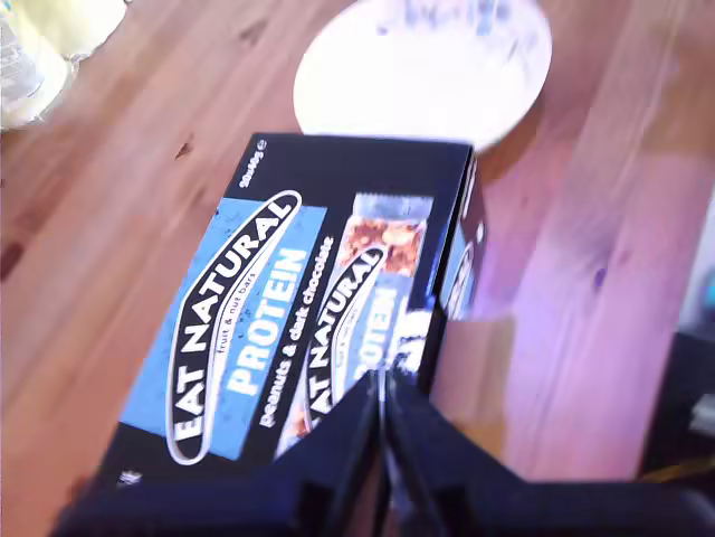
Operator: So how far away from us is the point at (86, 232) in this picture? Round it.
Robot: Its depth is about 45 centimetres.
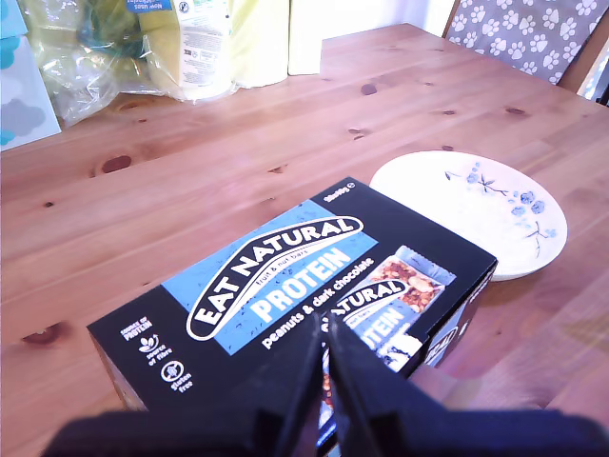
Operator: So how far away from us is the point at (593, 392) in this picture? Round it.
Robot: Its depth is about 33 centimetres.
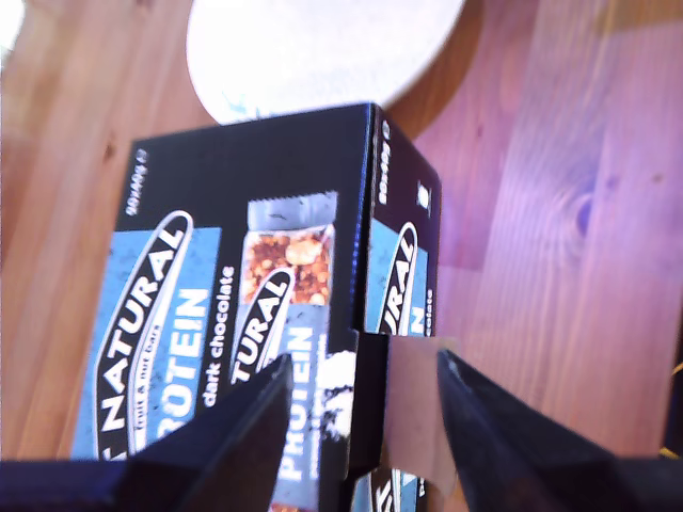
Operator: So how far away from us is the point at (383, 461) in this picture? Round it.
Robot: Its depth is about 19 centimetres.
